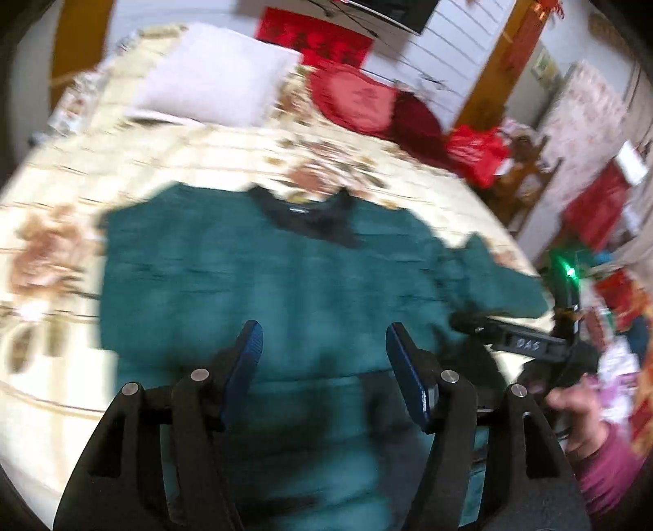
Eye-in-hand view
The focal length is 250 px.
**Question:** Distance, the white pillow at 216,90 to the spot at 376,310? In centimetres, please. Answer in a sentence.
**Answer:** In the real scene, the white pillow at 216,90 and the spot at 376,310 are separated by 64.7 centimetres, point to point.

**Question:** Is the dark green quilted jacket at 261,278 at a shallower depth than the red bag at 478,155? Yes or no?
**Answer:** yes

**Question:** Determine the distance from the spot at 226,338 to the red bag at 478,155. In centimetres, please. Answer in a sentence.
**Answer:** The real-world distance between the spot at 226,338 and the red bag at 478,155 is approximately 141.2 centimetres.

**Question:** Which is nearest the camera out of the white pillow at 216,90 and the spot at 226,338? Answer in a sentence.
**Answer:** Of the white pillow at 216,90 and the spot at 226,338, the camera is closer to the spot at 226,338.

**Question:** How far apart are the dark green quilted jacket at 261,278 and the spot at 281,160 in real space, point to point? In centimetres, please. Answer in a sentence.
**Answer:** Measured point to point, the dark green quilted jacket at 261,278 and the spot at 281,160 are 33.1 centimetres apart.

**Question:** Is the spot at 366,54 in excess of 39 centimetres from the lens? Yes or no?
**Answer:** yes

